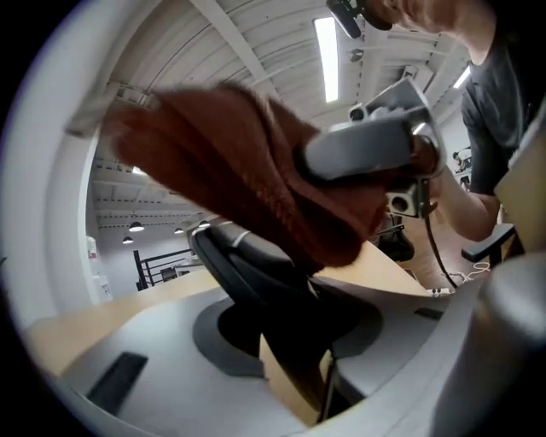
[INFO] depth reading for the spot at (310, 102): 6.8 ft
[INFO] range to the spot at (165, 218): 15.0 ft
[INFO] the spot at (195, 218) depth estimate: 17.1 ft
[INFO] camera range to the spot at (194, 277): 1.9 ft
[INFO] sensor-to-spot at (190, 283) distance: 1.5 ft
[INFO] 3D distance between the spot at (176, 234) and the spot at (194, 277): 21.2 ft
